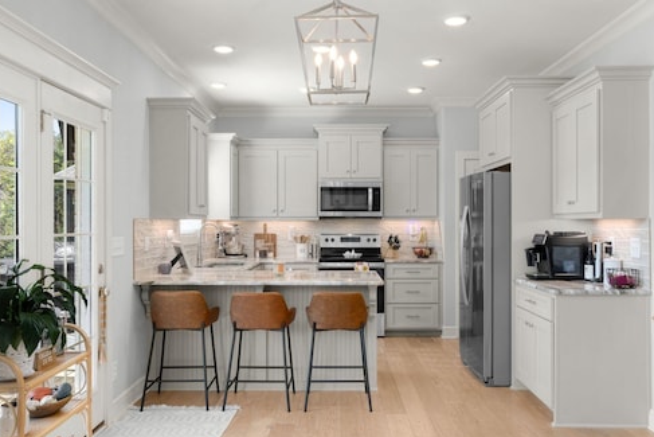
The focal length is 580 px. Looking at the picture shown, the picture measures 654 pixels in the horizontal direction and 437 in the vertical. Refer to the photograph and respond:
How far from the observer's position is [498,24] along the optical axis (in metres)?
4.38

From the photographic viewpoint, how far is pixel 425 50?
5039mm

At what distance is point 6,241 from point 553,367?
11.2 feet

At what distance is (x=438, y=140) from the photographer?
23.7ft

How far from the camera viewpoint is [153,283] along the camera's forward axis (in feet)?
14.9

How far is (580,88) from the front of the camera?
13.8 ft

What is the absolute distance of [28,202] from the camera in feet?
9.57

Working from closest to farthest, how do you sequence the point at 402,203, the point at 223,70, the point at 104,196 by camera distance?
the point at 104,196 → the point at 223,70 → the point at 402,203

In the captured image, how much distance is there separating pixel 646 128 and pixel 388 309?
3797 millimetres

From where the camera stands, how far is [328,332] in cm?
473

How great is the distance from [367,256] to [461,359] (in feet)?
6.66

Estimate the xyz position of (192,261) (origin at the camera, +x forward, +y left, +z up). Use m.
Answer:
(6.25, 1.45, -0.46)

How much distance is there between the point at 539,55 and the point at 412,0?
6.03ft

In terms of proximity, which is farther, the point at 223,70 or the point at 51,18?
the point at 223,70

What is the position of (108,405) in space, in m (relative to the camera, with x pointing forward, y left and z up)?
(3.89, 1.47, -1.25)

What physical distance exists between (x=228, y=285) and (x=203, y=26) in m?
2.03

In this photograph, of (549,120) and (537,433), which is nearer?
(537,433)

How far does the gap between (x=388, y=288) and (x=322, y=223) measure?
1.26 m

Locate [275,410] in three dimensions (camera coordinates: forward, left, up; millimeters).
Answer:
(4245, 374, -1411)

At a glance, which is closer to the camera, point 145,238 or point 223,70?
point 145,238

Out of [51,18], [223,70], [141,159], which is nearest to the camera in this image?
[51,18]

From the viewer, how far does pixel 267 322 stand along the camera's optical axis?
14.1 ft

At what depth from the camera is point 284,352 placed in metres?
4.46
